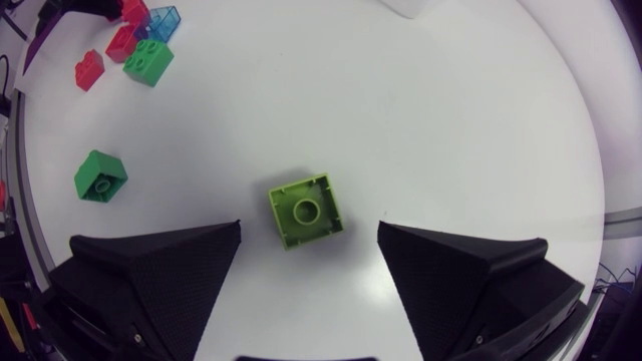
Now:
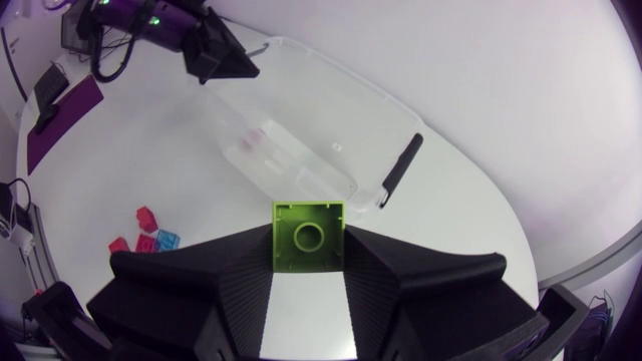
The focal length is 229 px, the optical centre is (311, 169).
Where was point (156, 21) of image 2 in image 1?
out of view
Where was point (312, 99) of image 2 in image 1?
out of view
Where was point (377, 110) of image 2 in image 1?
out of view
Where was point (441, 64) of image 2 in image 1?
out of view
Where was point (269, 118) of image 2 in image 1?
out of view
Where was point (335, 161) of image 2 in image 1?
out of view
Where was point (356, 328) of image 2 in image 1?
on the gripper
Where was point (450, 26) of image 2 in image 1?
out of view
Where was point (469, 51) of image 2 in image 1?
out of view
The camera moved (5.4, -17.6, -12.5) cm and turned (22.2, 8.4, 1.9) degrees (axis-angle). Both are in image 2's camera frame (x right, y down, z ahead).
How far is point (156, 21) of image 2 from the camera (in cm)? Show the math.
Same point in image 1: out of view, so can't triangulate
Estimated depth ≈ 13.4 cm
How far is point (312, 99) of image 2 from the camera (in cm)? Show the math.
Same point in image 1: out of view, so can't triangulate
Estimated depth ≈ 37.3 cm
